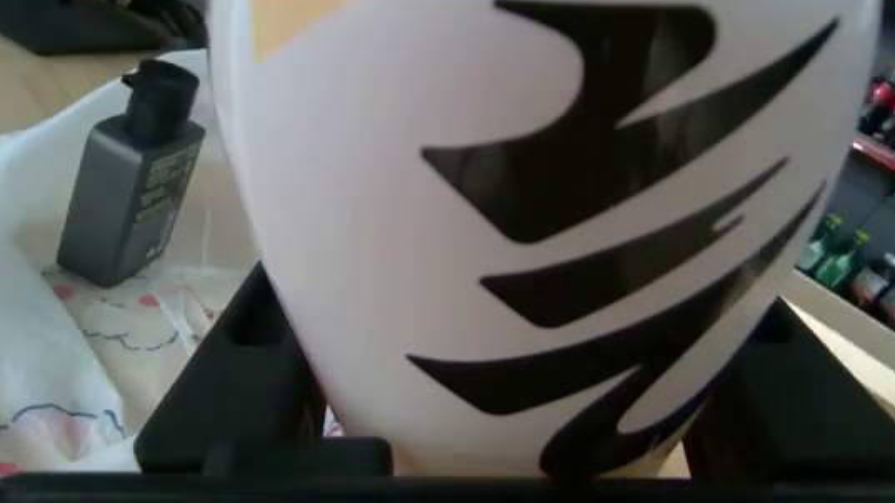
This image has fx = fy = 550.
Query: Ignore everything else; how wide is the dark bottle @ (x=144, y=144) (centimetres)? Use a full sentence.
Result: To grasp the dark bottle @ (x=144, y=144), the gripper must open about 6.0 centimetres.
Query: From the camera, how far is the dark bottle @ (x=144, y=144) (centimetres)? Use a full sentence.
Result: Looking through the camera, the dark bottle @ (x=144, y=144) is about 30.2 centimetres away.
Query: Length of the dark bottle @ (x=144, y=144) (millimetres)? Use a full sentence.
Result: The longest measurement of the dark bottle @ (x=144, y=144) is around 141 millimetres.
